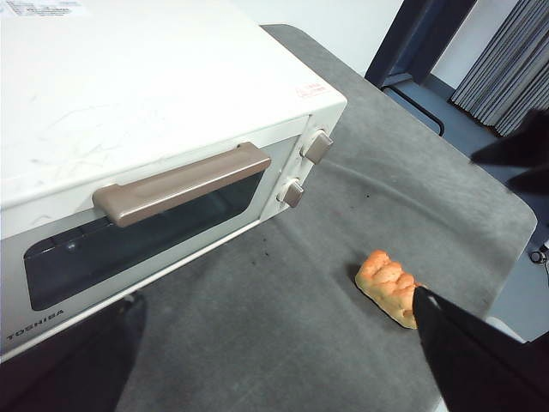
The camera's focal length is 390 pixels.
Query: If the handle were pushed sideways toward the image's nearest edge, would it go right or left? Answer in JSON.
Result: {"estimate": "left"}
Query: If one arm comes in from the left edge of the photo and another from the right, which arm is farther from the handle, right or left? Answer in JSON.
Result: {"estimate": "right"}
